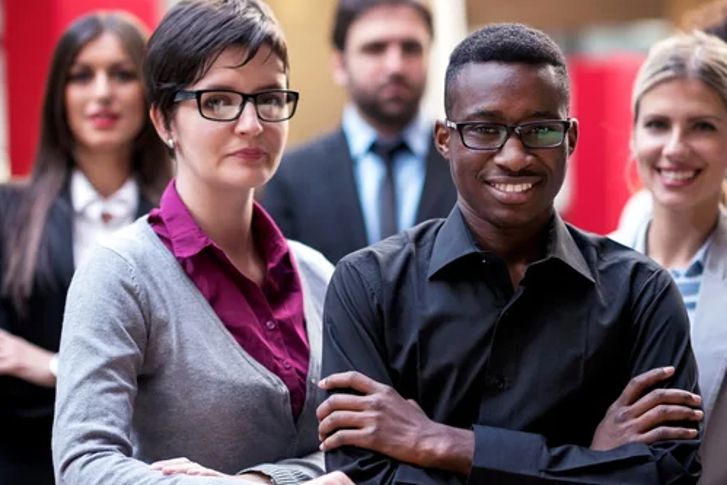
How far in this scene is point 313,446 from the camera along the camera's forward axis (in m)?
2.58

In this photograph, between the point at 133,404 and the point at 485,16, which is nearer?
the point at 133,404

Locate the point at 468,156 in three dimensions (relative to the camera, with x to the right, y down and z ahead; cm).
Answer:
(20, -16, 223)

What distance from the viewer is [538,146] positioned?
2.22 metres

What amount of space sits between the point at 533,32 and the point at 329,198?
5.51 feet

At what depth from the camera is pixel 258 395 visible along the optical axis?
243 centimetres

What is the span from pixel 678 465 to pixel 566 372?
0.26 meters

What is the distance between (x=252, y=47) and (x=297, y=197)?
1.44 metres

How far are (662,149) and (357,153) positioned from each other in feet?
4.90

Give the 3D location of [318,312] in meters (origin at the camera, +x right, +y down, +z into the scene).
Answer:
(-0.10, 0.16, 2.70)

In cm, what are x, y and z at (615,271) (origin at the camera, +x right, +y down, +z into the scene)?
(48, 6, 230)

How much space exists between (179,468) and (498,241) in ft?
2.45

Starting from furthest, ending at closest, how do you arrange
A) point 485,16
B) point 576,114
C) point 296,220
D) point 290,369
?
1. point 485,16
2. point 576,114
3. point 296,220
4. point 290,369

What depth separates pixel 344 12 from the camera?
4.35m

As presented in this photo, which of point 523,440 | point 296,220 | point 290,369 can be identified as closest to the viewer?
point 523,440

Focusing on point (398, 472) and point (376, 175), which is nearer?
point (398, 472)

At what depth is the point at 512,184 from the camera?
2.22 meters

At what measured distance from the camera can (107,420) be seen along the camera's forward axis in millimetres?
2245

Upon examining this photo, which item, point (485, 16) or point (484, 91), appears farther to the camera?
point (485, 16)

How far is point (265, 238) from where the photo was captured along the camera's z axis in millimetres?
2672

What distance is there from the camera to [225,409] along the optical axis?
2413 mm

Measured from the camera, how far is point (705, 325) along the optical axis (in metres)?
2.63

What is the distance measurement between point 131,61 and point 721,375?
2037 millimetres
